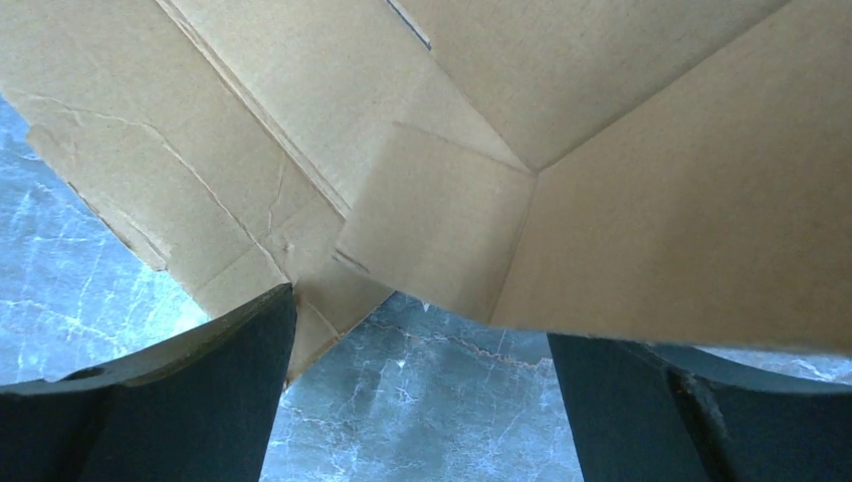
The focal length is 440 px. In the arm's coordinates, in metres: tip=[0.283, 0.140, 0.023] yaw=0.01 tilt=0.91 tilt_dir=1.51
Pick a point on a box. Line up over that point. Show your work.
Box: at (445, 104)
Going straight down, the gripper lands at: (417, 289)
Gap right in the image ≈ 0.010 m
Gap up in the image ≈ 0.066 m
Image right, in the arm's axes = (cos(yaw), sin(yaw)) = (cos(0.01), sin(0.01)) = (1.000, 0.010)
Image up, in the arm's axes = (-sin(yaw), cos(yaw)) = (-0.010, 1.000)
Move = gap right × image right + gap up × image up = 0.010 × (1.000, 0.010) + 0.066 × (-0.010, 1.000) = (0.009, 0.066) m
Goal = tip + move = (0.283, 0.140) + (0.009, 0.066) = (0.292, 0.206) m
Length of the move = √(0.009² + 0.066²) = 0.067 m
Lined up already (within 0.02 m)? 0.067 ≥ 0.02, so no
